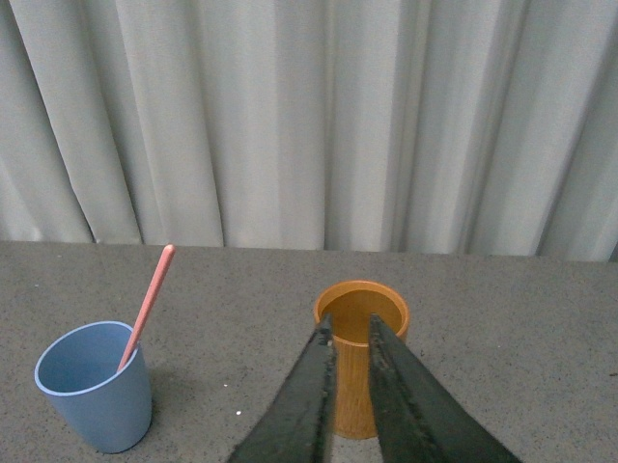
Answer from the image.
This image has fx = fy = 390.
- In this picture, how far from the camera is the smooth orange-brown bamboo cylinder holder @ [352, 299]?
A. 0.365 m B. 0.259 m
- A.
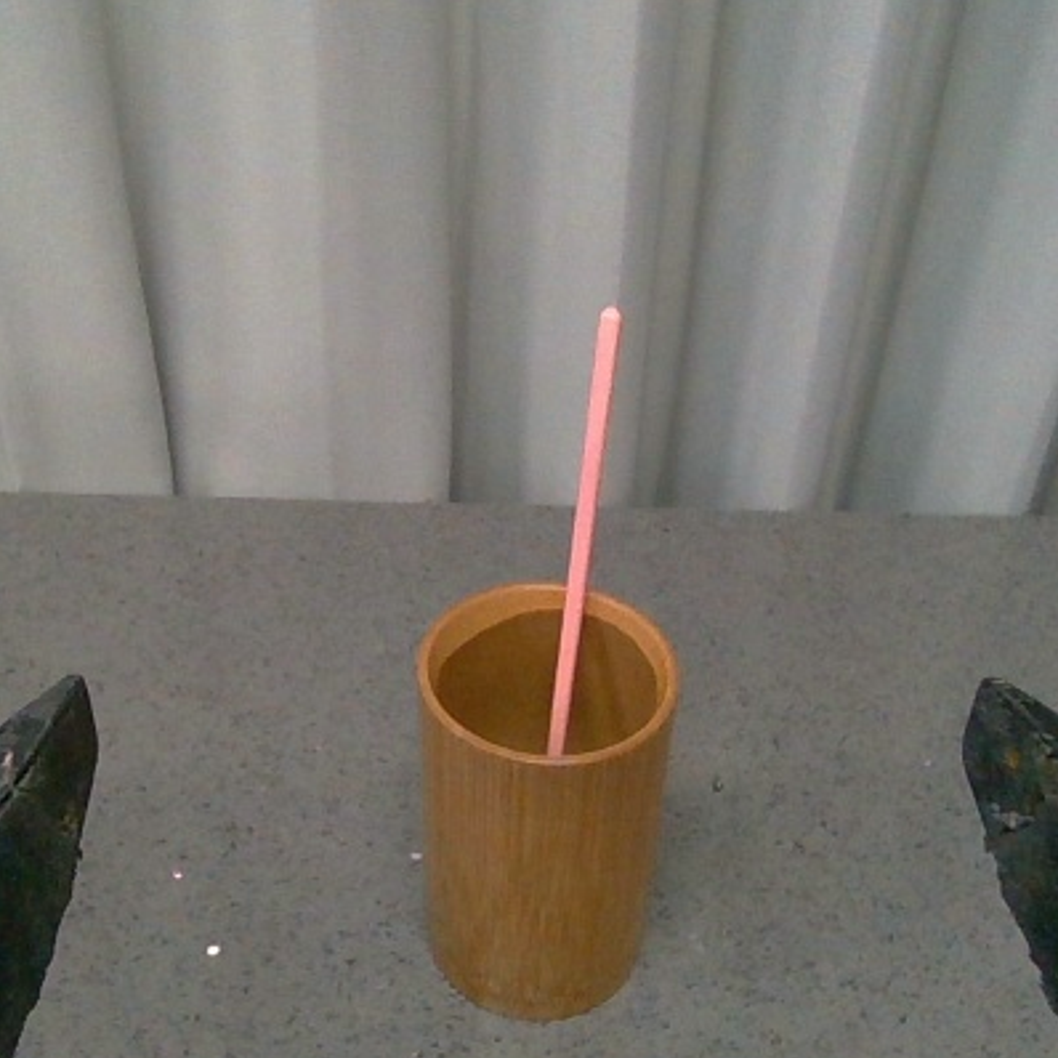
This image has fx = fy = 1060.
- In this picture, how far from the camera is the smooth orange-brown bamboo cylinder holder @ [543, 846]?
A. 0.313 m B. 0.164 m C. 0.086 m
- A.
